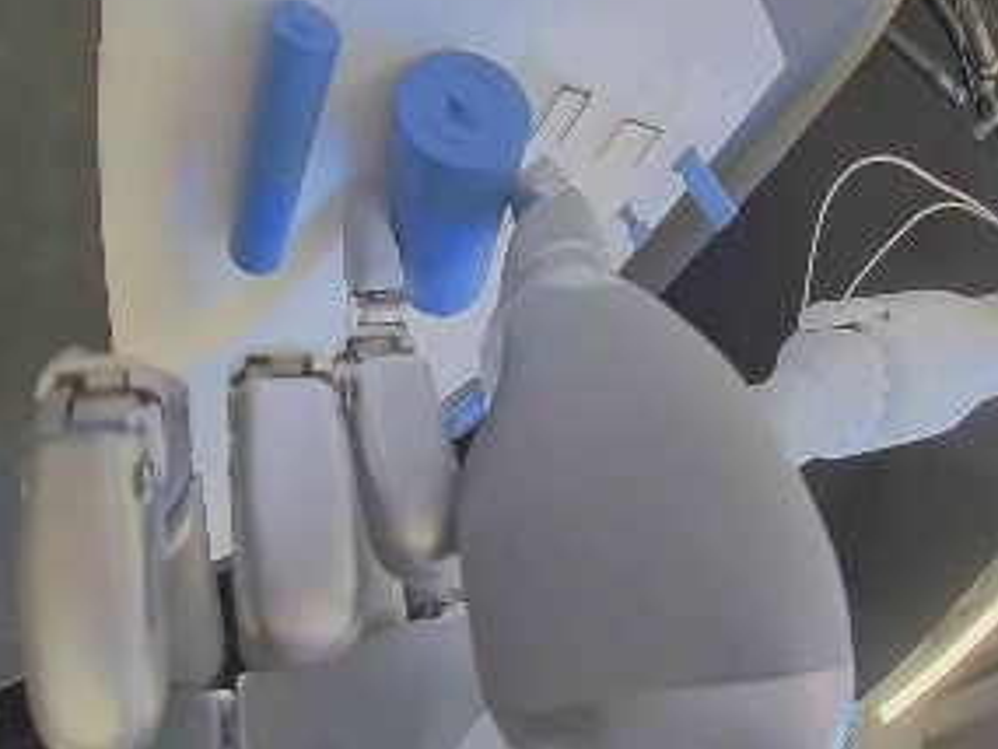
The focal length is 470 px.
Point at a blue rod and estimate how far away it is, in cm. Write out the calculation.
Location: (281, 134)
Opposite edges: (260, 275), (307, 6)
Apparent size = √((307 − 260)² + (275 − 6)²) = 273 px
Real size ≈ 4.9 cm
Depth = focal length × real size / apparent size = 470 × 4.9 / 273 = 8.4 cm
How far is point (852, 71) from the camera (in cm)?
52.0
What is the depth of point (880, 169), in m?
0.528
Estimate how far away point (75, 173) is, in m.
0.073
